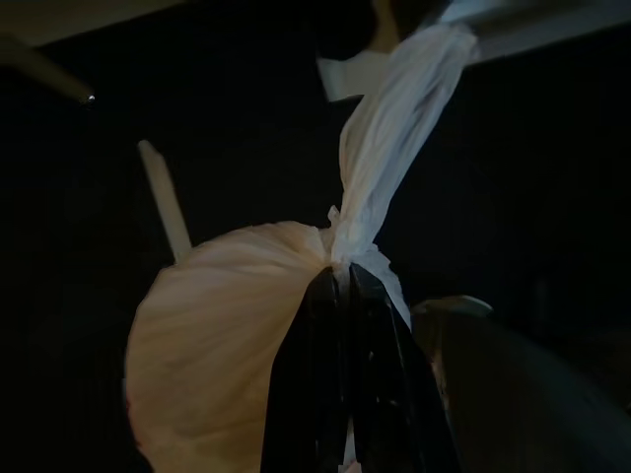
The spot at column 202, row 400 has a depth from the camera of 112 mm.
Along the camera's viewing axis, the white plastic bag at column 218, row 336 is 121 mm out.
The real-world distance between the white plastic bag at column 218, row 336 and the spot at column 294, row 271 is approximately 30 mm.
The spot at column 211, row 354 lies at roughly 118 mm from the camera.
